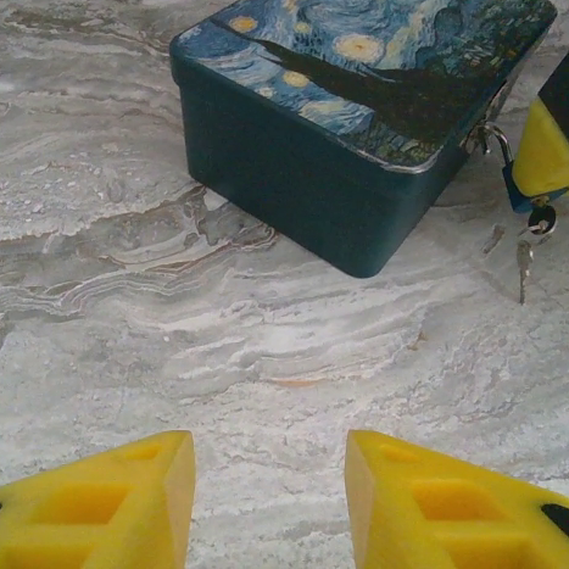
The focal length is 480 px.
Input: How should I move, left or right, to get my gripper in line with the key?
Output: right
Input: How far forward along the gripper's pointing direction does the key sit relative to the gripper's fingertips (millimetres)? Number only.
Output: 163
